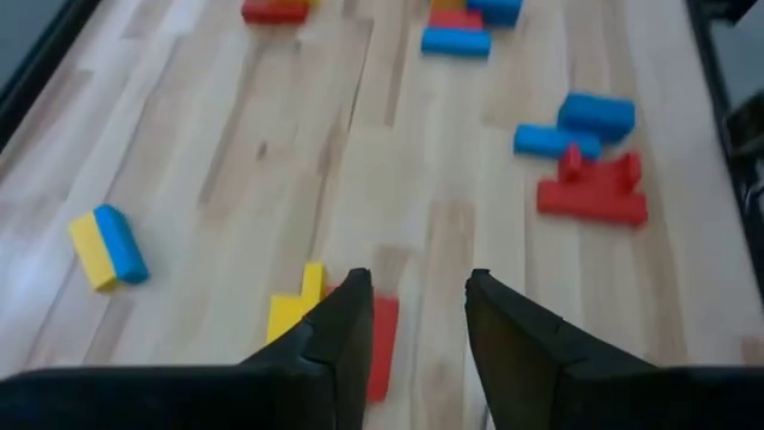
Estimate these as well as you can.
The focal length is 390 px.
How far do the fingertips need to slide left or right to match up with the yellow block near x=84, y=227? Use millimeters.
From here, 279 millimeters to the left.
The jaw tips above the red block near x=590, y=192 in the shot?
No.
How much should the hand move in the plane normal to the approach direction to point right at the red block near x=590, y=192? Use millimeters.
You'd move 171 millimeters to the right and 40 millimeters down.
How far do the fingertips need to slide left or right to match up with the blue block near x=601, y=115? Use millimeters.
From here, 189 millimeters to the right.
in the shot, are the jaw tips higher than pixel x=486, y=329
Yes.
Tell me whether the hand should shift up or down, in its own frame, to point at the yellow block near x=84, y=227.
Shift down.
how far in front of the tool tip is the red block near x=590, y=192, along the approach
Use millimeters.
Around 233 millimeters forward.
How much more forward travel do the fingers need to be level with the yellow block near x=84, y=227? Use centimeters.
The yellow block near x=84, y=227 is 22.0 centimeters ahead.
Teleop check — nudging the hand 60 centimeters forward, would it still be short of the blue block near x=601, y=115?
no
